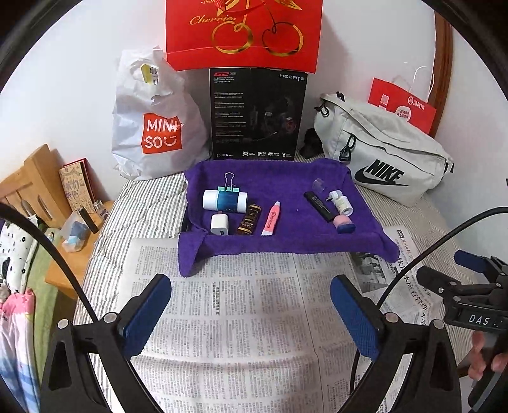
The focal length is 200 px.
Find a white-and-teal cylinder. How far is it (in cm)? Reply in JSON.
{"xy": [224, 199], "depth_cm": 32.4}
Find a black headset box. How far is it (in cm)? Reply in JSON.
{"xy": [257, 114], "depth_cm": 39.2}
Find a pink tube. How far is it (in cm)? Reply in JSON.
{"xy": [271, 219], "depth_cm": 32.4}
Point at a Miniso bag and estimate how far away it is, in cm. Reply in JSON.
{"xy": [152, 126], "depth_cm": 31.9}
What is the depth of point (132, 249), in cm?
28.1
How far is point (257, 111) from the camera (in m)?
0.385
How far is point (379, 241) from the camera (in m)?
0.281
